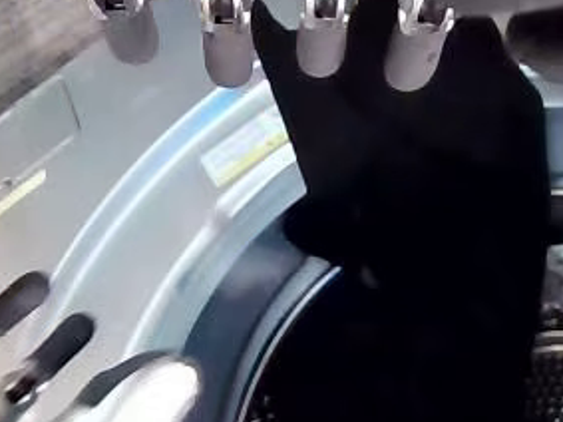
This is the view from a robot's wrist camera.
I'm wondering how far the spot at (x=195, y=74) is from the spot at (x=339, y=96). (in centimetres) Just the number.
10.1
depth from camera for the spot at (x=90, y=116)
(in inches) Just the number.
15.7
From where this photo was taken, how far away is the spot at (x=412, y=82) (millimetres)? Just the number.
180
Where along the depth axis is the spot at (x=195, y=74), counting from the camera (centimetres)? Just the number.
36.3
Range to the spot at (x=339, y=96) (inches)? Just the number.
12.1
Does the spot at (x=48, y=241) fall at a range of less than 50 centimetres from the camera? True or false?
True.
